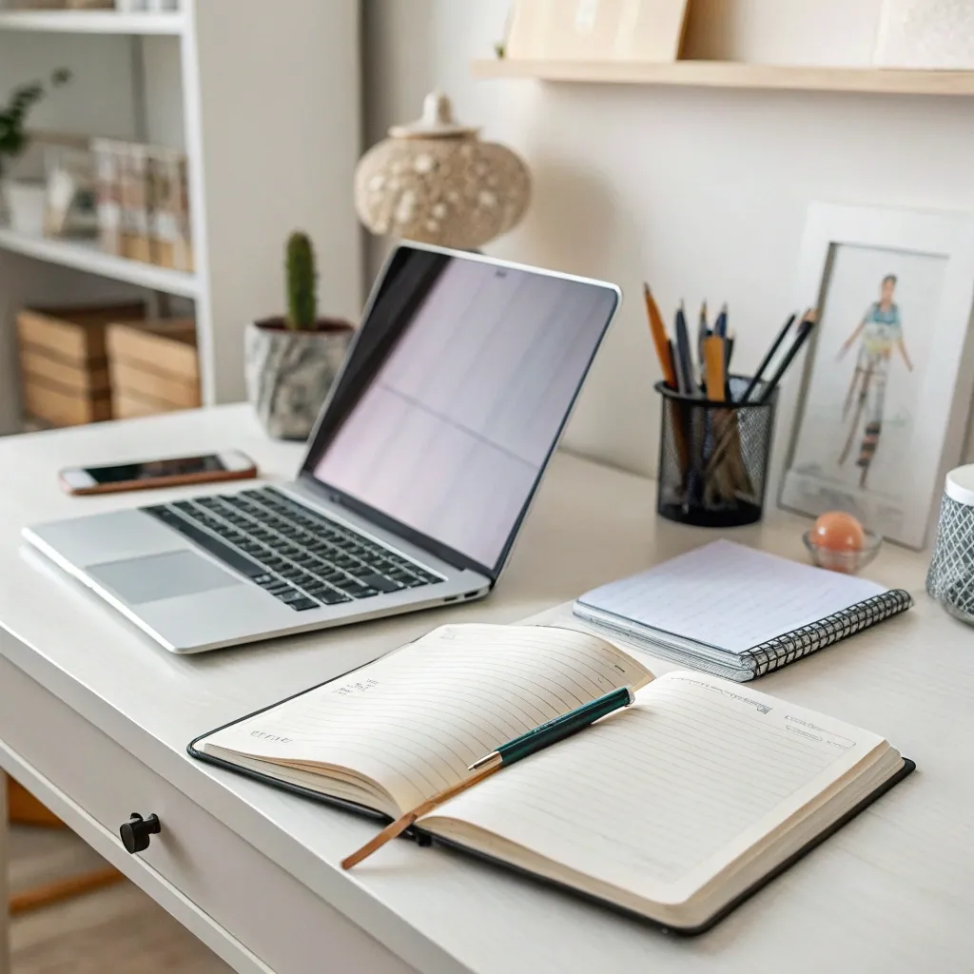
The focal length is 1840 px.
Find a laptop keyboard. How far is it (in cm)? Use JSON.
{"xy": [291, 549], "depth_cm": 97.1}
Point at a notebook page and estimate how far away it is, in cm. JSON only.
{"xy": [666, 785], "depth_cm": 71.5}
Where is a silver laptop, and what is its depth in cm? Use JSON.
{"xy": [369, 470], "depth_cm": 105.4}
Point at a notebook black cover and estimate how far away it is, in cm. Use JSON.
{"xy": [514, 868], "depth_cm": 68.0}
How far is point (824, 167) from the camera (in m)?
1.033
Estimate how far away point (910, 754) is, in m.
0.772
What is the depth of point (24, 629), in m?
0.870
